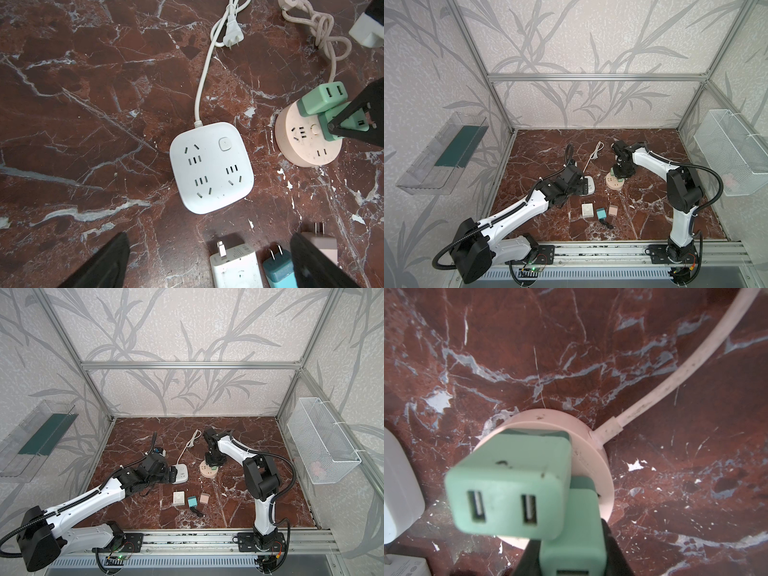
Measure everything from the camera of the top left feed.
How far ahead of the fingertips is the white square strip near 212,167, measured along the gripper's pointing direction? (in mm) I'd say 117 millimetres.
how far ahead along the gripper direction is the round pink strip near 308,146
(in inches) About 6.3 inches along the axis.
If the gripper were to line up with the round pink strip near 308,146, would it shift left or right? For the round pink strip near 308,146, it's right.
